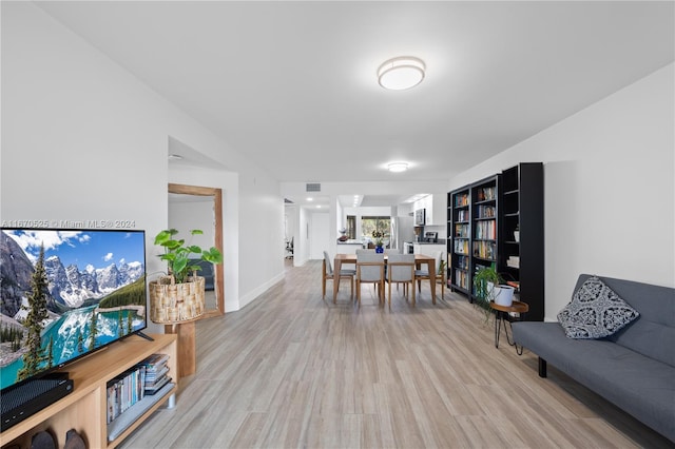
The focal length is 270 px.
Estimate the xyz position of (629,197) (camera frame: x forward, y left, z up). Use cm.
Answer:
(246, -261, 24)

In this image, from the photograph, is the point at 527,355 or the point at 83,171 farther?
the point at 527,355

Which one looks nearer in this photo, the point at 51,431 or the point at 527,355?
the point at 51,431

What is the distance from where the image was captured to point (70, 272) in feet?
4.54

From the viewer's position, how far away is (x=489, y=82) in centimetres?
234

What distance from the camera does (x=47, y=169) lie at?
5.16 ft

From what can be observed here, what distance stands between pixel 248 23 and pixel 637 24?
7.89 ft

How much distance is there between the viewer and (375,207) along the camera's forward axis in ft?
38.1

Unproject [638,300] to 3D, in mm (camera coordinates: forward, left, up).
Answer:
(2129, -2335, -593)

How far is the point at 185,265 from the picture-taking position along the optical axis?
6.75 ft

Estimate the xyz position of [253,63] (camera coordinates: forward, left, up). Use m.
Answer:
(2.07, 0.63, 1.21)

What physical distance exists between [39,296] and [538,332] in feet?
10.9

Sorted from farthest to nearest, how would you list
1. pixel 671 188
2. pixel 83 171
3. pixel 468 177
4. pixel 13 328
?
pixel 468 177, pixel 671 188, pixel 83 171, pixel 13 328

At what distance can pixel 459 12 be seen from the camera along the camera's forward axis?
1.58 m

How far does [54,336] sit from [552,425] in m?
2.89

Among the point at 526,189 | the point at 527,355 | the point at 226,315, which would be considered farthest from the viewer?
the point at 226,315

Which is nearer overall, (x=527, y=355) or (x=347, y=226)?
(x=527, y=355)

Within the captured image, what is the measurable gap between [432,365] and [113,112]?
3398 mm

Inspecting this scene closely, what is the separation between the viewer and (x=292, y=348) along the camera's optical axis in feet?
9.84

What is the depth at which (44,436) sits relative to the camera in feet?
4.27

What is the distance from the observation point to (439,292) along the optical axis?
5727 mm

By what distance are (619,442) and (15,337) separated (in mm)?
3207

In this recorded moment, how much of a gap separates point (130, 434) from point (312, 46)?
280cm
